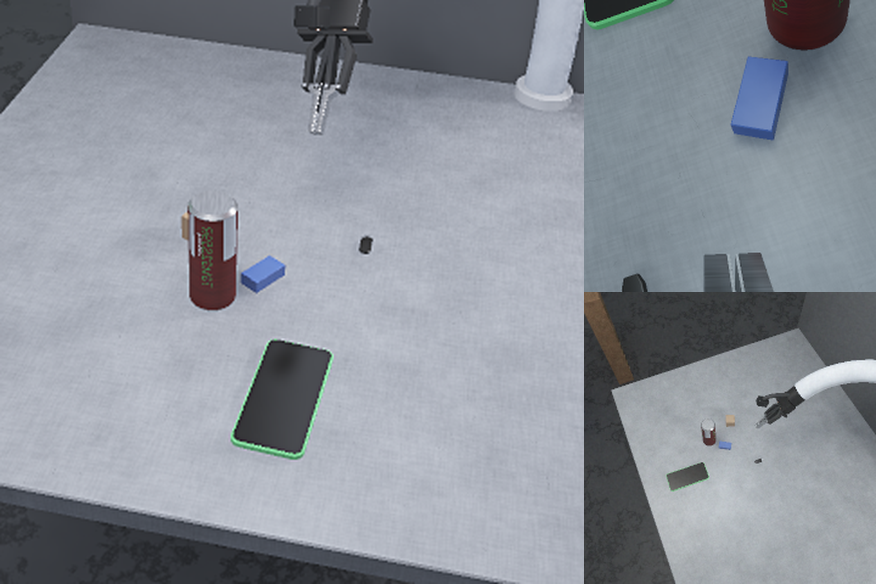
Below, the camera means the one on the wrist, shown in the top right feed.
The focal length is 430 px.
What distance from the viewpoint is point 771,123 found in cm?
26.3

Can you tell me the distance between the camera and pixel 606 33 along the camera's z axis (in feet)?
1.069

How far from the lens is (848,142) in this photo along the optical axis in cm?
27.0

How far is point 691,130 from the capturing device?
0.946 ft

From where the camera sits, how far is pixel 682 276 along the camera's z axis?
259mm

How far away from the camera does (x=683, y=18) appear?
0.319 meters

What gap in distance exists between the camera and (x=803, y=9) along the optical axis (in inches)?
9.77
